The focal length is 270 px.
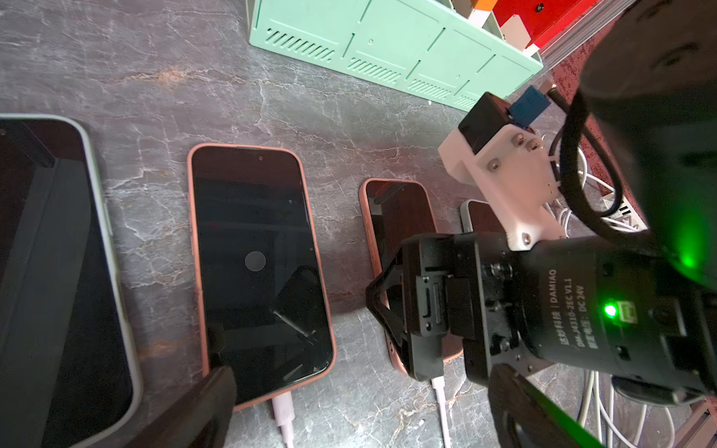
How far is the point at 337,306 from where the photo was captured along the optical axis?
0.631 feet

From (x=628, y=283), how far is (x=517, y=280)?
41 millimetres

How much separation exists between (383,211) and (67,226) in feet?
0.624

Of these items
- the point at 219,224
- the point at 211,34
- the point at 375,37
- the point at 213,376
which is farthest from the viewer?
the point at 375,37

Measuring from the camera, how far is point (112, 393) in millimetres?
119

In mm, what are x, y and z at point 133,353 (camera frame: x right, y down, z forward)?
(-107, 57, 127)

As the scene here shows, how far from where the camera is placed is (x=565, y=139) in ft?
0.333

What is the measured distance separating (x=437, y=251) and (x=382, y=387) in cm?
11.1

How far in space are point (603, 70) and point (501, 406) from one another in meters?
0.095

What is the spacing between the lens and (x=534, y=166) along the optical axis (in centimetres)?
15.3

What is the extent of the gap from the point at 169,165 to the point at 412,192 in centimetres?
18.9

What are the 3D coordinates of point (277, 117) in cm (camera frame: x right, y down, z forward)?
(-6.7, -8.2, 22.1)

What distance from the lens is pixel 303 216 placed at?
19.2cm

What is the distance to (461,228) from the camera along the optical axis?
0.290 m

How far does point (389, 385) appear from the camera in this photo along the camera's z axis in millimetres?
192

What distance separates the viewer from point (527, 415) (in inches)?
2.87

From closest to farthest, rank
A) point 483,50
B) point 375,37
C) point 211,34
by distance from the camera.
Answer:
point 211,34
point 375,37
point 483,50

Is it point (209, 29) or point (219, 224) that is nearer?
point (219, 224)

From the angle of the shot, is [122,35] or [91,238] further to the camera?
[122,35]

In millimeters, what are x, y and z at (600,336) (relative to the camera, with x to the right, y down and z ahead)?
(91, 39, 99)

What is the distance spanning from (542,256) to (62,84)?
10.87 inches

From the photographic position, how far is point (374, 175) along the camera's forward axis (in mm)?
253

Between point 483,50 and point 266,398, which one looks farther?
point 483,50
